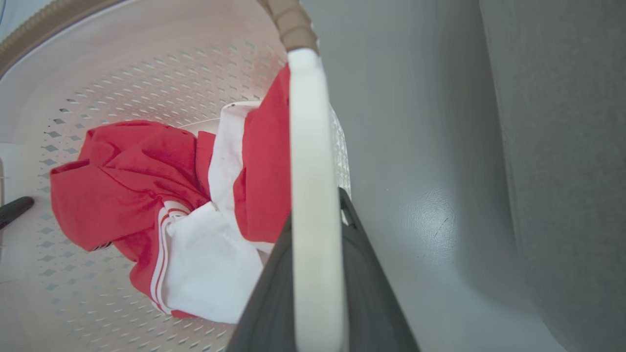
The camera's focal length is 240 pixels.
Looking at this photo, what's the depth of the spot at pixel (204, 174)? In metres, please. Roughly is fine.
0.19 metres
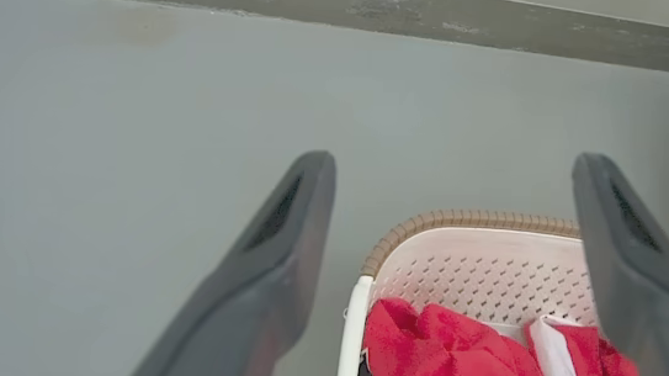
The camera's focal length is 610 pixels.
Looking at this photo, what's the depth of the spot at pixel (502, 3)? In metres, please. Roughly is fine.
0.64 metres
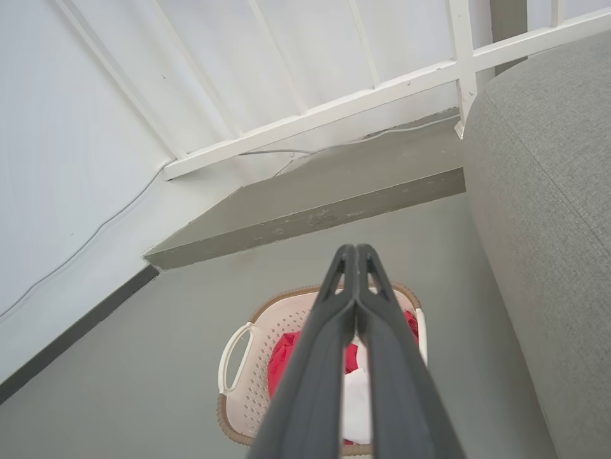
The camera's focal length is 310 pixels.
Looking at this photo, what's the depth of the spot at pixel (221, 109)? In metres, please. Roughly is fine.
0.82 metres
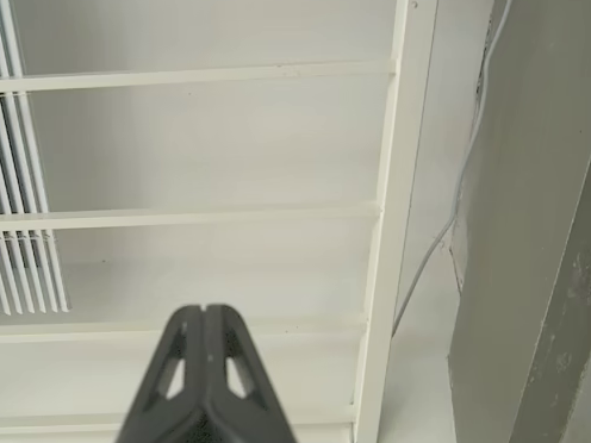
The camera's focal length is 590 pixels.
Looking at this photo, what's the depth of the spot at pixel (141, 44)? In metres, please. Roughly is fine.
0.96 metres
